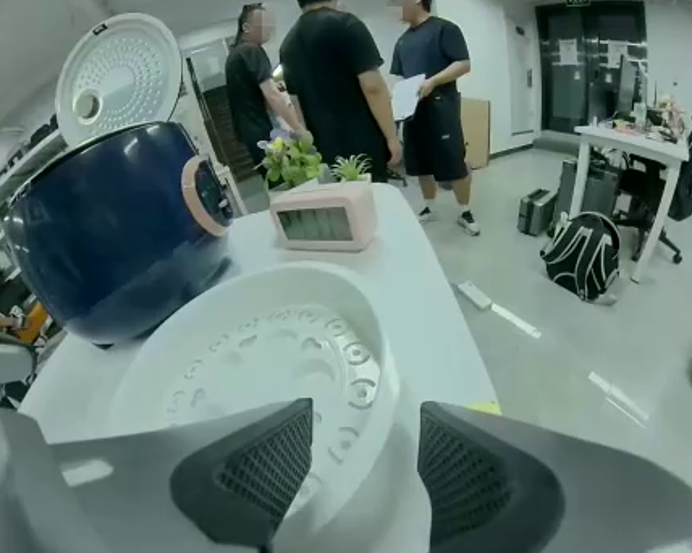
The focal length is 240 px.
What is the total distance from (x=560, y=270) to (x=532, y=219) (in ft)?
1.811

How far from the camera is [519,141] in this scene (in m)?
3.195

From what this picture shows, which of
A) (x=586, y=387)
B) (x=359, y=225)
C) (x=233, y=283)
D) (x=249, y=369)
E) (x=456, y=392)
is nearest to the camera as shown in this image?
(x=456, y=392)

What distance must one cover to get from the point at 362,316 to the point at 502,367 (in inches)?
37.20

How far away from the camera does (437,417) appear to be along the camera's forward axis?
86 mm

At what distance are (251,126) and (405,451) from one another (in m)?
1.742

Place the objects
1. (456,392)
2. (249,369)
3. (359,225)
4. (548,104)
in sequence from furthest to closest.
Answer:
(548,104), (359,225), (249,369), (456,392)

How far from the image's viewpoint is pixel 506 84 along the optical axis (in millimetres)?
2579

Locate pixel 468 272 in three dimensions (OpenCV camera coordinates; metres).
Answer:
(0.716, -0.027, 1.331)

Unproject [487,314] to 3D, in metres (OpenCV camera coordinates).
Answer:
(0.680, 0.182, 1.054)

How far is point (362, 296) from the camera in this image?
0.172m

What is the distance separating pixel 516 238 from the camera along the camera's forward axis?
1.462m

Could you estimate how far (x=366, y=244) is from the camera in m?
0.296

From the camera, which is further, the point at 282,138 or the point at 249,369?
the point at 282,138

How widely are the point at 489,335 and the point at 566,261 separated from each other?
1.948 feet

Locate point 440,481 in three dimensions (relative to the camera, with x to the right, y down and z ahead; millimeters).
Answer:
(38, 86, 79)

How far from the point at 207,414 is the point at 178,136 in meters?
0.299

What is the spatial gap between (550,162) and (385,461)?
4183mm

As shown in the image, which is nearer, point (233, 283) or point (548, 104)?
point (233, 283)

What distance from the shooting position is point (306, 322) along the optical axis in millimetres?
212

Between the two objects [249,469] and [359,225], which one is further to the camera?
[359,225]

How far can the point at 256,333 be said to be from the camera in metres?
0.219

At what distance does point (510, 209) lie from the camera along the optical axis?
5.927 ft
